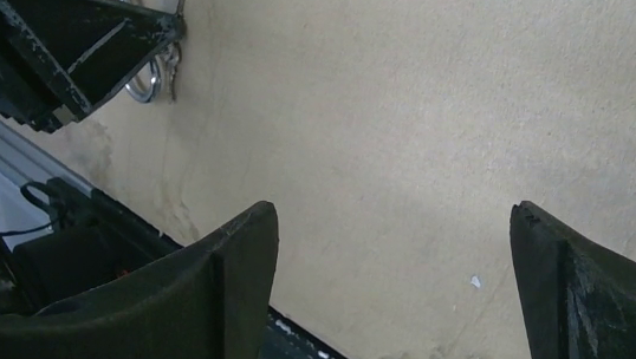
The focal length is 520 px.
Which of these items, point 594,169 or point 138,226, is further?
point 138,226

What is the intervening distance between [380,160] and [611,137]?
0.360ft

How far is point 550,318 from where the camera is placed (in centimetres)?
10.7

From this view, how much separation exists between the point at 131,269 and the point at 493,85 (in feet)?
1.187

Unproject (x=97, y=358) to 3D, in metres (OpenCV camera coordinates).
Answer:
(-0.026, 0.021, 0.066)

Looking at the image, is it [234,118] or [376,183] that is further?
[234,118]

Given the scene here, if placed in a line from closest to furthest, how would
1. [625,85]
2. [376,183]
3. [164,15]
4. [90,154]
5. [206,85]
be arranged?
[625,85], [376,183], [164,15], [206,85], [90,154]

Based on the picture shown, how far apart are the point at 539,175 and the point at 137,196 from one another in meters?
0.338

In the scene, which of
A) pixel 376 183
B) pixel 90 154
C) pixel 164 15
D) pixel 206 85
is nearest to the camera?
pixel 376 183

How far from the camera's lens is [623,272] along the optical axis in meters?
0.086

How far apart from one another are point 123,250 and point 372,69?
1.022ft

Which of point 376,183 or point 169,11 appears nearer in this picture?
point 376,183

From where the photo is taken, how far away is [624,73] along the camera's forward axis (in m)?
0.162

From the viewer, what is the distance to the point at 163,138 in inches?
15.19

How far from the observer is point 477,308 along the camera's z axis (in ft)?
0.782

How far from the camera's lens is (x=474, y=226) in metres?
0.225

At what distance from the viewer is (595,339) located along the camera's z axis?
8.1cm

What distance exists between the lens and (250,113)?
0.310 meters

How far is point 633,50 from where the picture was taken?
15.7cm

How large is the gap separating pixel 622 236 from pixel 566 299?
0.348ft

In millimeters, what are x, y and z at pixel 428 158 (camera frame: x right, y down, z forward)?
(51, -9, 231)

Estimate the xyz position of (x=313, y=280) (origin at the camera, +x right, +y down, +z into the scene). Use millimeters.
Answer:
(-1, 61, 318)

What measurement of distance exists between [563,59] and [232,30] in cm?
18.8
